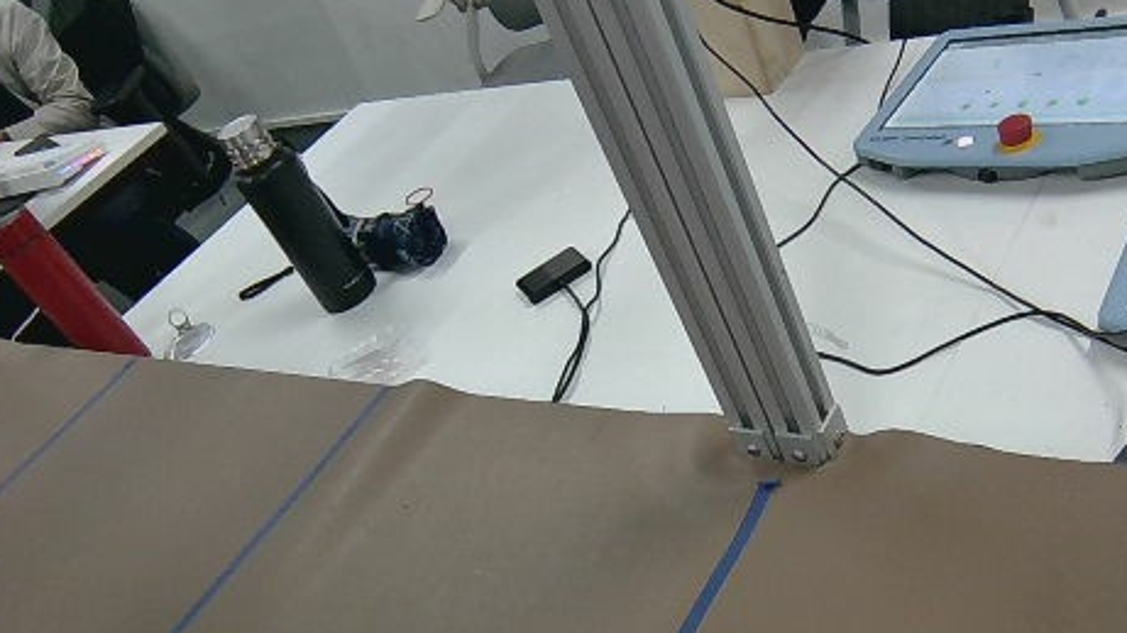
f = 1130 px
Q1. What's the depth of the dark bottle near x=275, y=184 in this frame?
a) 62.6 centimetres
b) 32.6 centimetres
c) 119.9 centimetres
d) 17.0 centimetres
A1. c

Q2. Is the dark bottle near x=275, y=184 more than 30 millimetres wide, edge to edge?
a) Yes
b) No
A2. a

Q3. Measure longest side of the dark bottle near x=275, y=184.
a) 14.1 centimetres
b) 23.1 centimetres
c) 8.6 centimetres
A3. b

